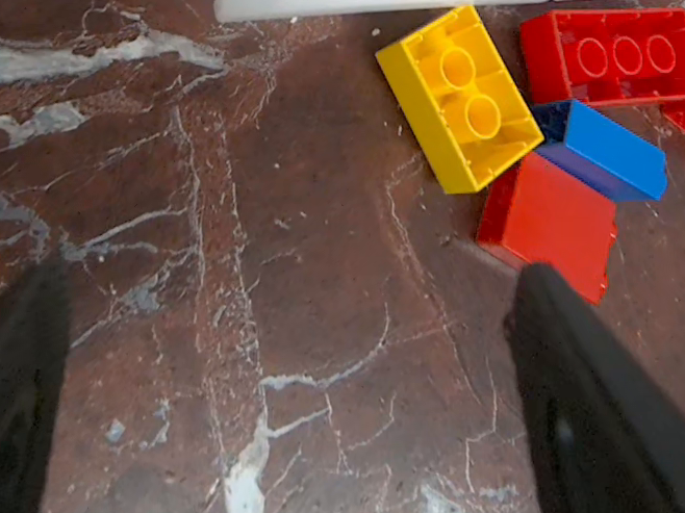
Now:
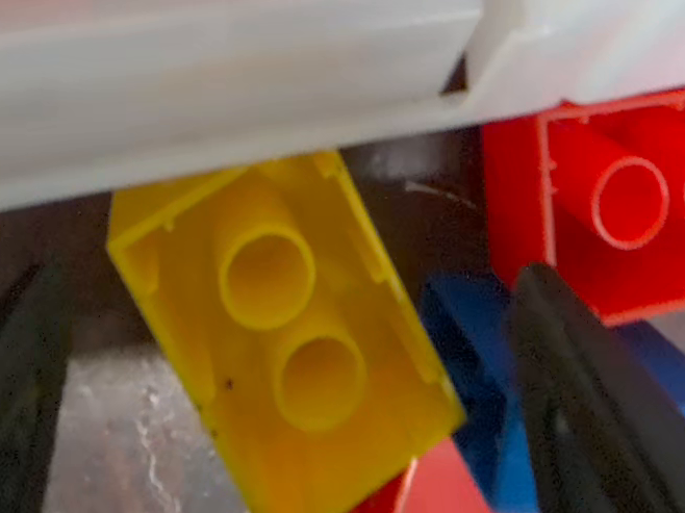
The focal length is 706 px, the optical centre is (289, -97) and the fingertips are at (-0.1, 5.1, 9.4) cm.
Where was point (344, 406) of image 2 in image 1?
[492, 127]
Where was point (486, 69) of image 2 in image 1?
out of view
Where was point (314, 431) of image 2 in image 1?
[481, 137]
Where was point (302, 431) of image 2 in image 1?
[476, 136]
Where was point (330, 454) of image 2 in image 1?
[488, 147]
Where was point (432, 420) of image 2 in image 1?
[529, 137]
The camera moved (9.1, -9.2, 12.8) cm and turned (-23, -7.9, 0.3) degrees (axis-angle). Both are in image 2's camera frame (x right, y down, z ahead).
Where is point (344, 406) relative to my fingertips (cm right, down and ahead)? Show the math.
Match in image 1: (492, 127)
Lens distortion: small
Corrected for the turn = (492, 127) rotated by (23, 7.9, -0.3) degrees = (592, -162)
Parallax in y = -162 - 406 = -568 px
Pixels from centre = -162 - (-97) = -65 px
Depth = (focal length × move down - pixels from centre × move ahead) / parallax = (706 × (-9.2) - (-65) × 12.8) / (-568) = (-6495.2 - (-832)) / (-568) = -5663.2 / (-568) = 10.0 cm
Right of the camera ≈ 0.8 cm
Down from the camera ≈ 6.7 cm
From the fingertips = (right, down, depth) - fingertips = (0.8, 6.7, 10.0) - (-0.1, 5.1, 9.4) = (0.9, 1.6, 0.6) cm
Is that point where the fingertips would close? maybe
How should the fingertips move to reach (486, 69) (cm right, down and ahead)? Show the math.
Match in image 1: out of view, so can't triangulate
Depth by eye ≈ 8.1 cm
Right of the camera = (x - centre x) × depth / focal length = (486 - 289) × 8.1 / 706 = 2.3 cm
Down from the camera = (y - centre y) × depth / focal length = (69 - (-97)) × 8.1 / 706 = 1.9 cm
From the fingertips = (right, down, depth) - fingertips = (2.3, 1.9, 8.1) - (-0.1, 5.1, 9.4) = (2.4, -3.2, -1.3) cm
Is that point where the fingertips would close? no
